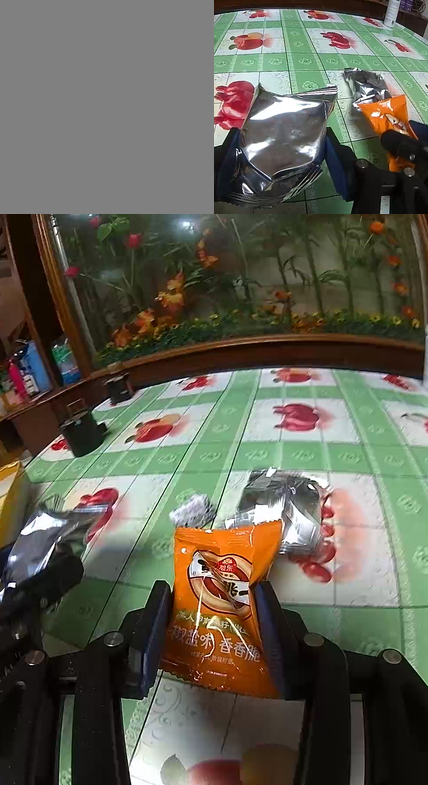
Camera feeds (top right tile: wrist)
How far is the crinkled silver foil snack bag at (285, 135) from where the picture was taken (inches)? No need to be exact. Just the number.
4
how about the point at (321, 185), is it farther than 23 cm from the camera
no
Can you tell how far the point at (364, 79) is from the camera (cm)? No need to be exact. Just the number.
24
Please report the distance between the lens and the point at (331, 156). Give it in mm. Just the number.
100
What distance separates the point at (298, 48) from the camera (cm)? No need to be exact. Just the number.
32
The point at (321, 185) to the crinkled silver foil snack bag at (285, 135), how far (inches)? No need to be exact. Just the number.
3
